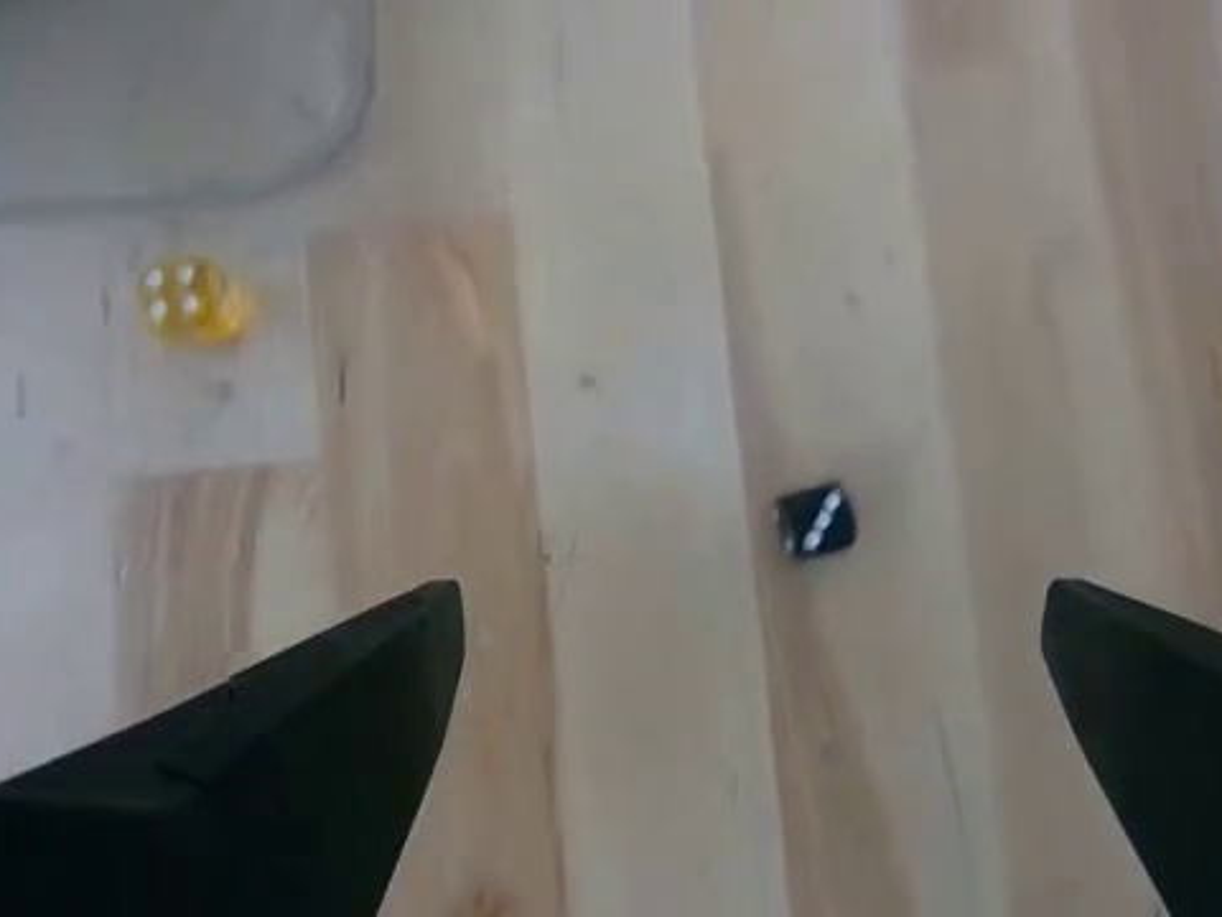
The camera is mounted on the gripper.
Query: I need the width of the small black die @ (815,520).
Result: Around 1.5 cm
Query: Looking at the picture, what's the actual width of the tiny yellow die @ (194,301)?
Result: Around 2.1 cm
